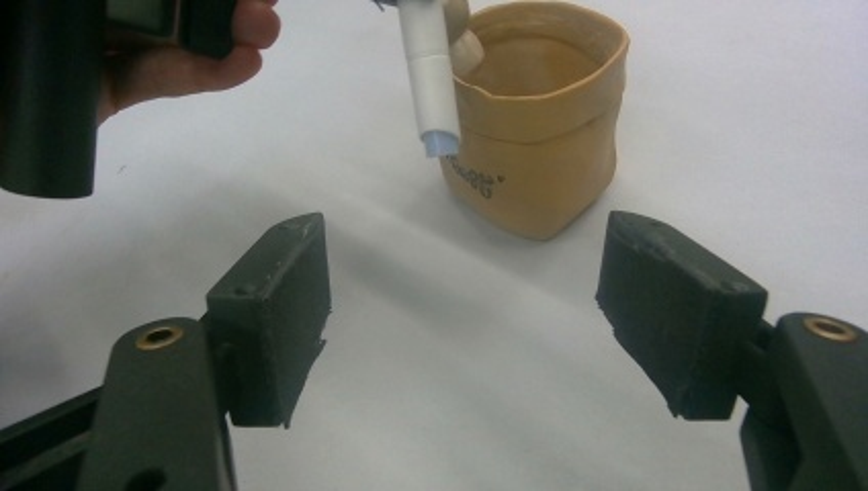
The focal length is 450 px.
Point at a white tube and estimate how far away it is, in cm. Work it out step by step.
Location: (432, 101)
Endpoints: (410, 79), (451, 73)
Size in pixels = √((451 - 410)² + (79 - 73)²) = 41 px
True size ≈ 1.2 cm
Distance from the camera = focal length · true size / size in pixels = 450 · 1.2 / 41 = 13.2 cm
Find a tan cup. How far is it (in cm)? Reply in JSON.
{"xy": [529, 172], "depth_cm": 17.4}
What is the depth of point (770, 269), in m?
0.175
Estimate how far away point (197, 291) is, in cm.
23.1
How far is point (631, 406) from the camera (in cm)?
15.4
